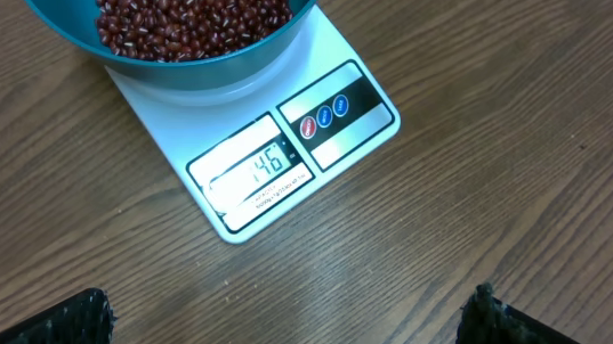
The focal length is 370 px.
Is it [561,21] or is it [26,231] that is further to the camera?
[561,21]

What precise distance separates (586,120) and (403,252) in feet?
0.617

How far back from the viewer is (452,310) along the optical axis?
25.4 cm

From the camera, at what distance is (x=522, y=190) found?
28.1 cm

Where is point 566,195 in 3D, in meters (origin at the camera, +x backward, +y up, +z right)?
(-0.285, -0.018, 0.196)

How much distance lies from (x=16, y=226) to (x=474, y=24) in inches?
14.78

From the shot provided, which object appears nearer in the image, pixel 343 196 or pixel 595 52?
pixel 343 196

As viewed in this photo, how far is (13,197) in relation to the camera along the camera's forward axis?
240 mm

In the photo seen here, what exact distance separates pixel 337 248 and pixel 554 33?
0.857ft

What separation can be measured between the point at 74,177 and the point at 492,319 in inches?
10.27

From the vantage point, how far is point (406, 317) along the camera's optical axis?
0.249 m

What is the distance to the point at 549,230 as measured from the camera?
0.276 meters

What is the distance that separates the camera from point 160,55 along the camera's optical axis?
21.9 centimetres

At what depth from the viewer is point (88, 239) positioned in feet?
0.782

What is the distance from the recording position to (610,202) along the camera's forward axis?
11.29 inches

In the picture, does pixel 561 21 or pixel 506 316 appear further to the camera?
pixel 561 21

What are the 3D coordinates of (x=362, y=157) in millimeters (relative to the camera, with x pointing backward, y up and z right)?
(-261, 10, 39)
